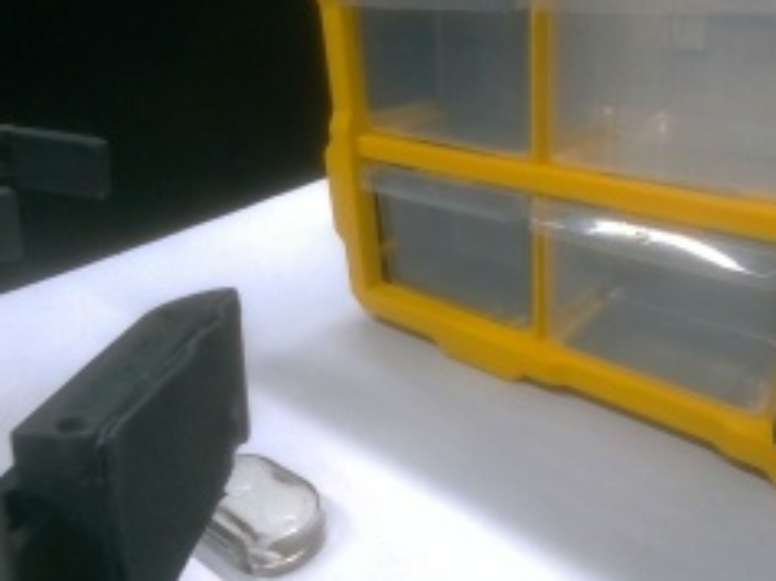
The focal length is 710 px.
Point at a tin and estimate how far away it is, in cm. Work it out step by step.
Location: (262, 520)
Edge pixels: (248, 572), (292, 470)
Apparent span = √((292 - 248)² + (572 - 470)²) = 111 px
Actual span ≈ 4.5 cm
Distance = focal length · actual span / apparent span = 710 · 4.5 / 111 = 28.8 cm
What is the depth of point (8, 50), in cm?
49.8
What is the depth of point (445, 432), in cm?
34.8
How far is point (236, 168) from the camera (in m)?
0.650
